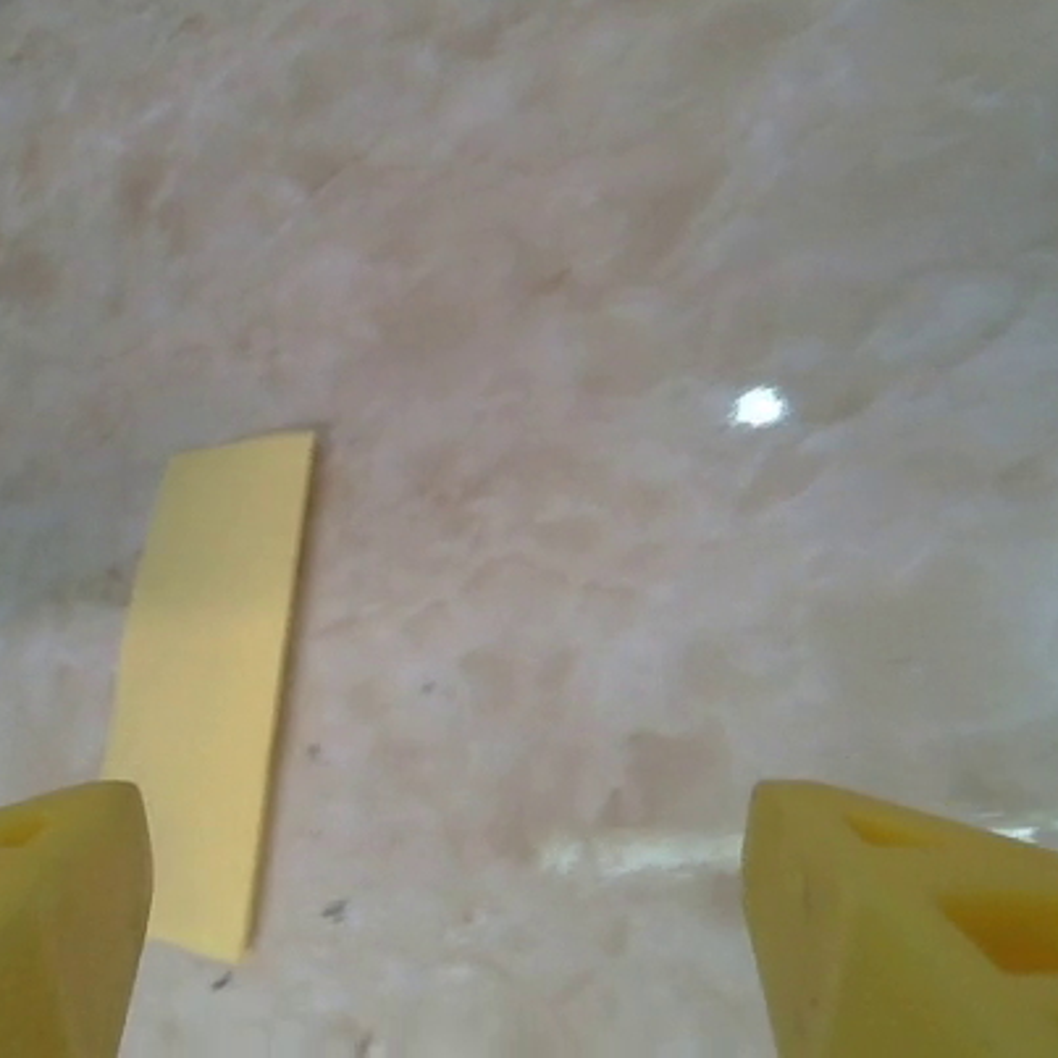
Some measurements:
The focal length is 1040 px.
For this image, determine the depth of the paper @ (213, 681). ~39.5 centimeters
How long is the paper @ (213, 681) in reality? ~18.8 centimeters
